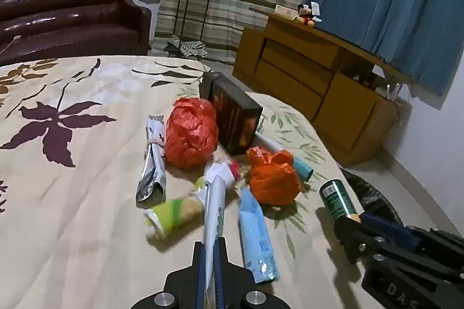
To centre the cream floral cloth at [11, 226], which direction would be productive to pan, right or left?
Left.
Suppose I mirror this picture across its vertical axis. Would the cream floral cloth at [11, 226] then appear on the left or right?
Right.
